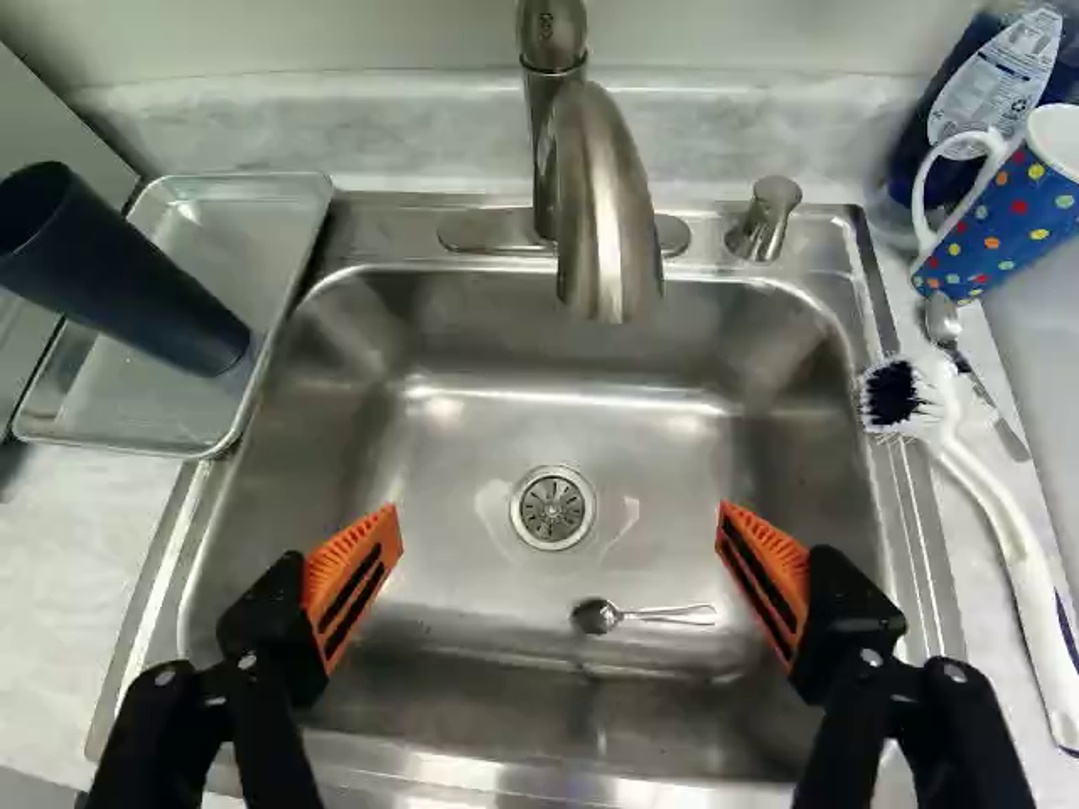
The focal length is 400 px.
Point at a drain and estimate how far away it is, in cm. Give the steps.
Location: (553, 508)
Edge pixels: (521, 540), (582, 479)
Apparent size = √((582 − 521)² + (540 − 479)²) = 86 px
True size ≈ 11.6 cm
Distance = focal length × true size / apparent size = 400 × 11.6 / 86 = 54.0 cm
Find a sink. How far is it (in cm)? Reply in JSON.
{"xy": [675, 447], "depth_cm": 55.6}
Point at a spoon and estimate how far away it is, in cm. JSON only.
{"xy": [599, 619], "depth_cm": 48.8}
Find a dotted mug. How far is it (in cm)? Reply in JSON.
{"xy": [1010, 211], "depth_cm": 28.4}
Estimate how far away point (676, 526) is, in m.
0.526
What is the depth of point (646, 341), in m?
0.496
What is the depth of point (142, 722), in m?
0.089
